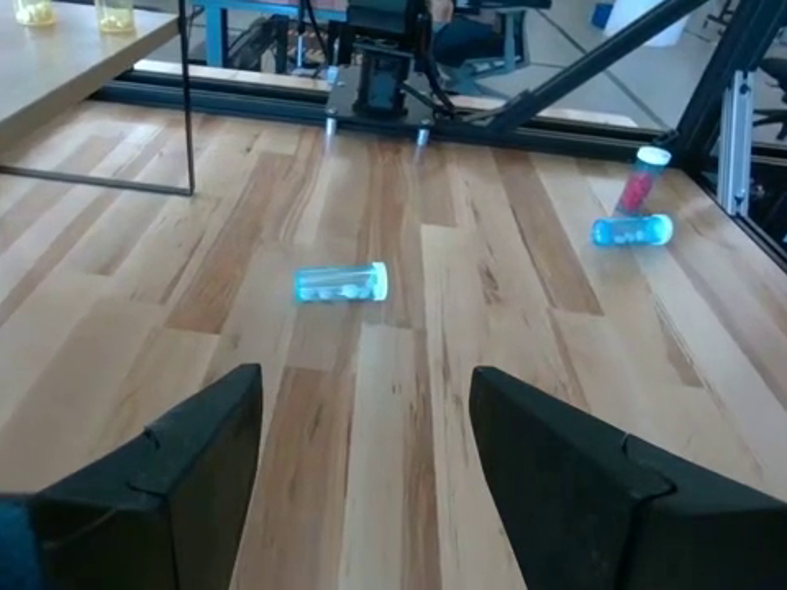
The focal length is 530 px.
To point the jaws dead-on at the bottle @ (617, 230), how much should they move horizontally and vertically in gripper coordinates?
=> right 239 mm and down 44 mm
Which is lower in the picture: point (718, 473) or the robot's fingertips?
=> point (718, 473)
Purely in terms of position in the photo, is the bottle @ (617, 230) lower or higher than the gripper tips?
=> higher
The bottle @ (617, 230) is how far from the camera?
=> 457 mm
